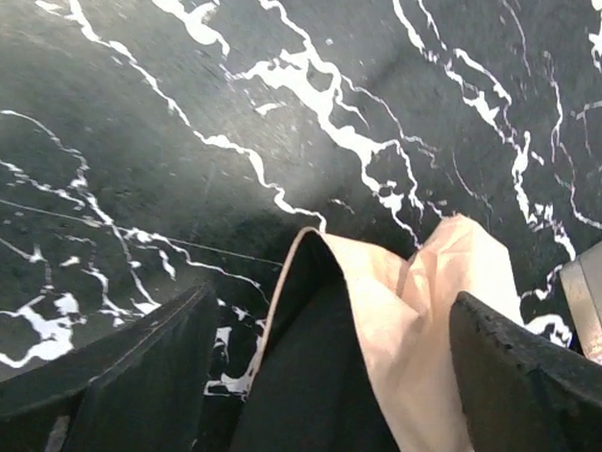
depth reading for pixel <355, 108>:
21.3 centimetres
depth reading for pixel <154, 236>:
19.1 centimetres
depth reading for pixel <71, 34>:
16.5 centimetres
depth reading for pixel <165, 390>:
10.2 centimetres
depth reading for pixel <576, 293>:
17.2 centimetres
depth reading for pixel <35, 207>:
17.3 centimetres
